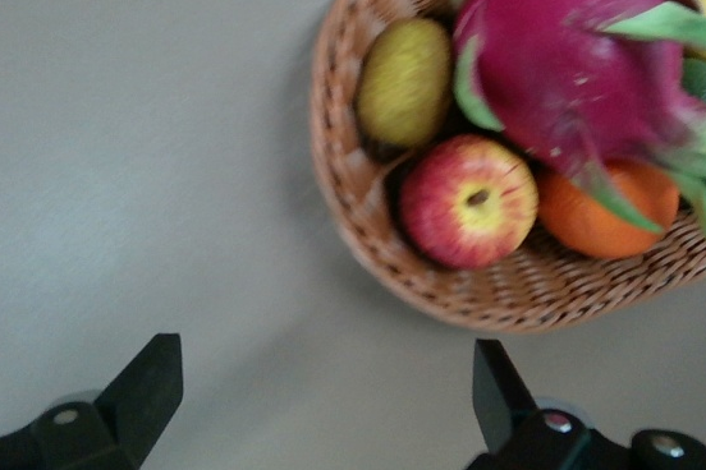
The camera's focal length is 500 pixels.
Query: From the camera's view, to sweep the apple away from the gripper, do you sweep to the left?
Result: no
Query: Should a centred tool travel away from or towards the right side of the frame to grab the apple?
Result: towards
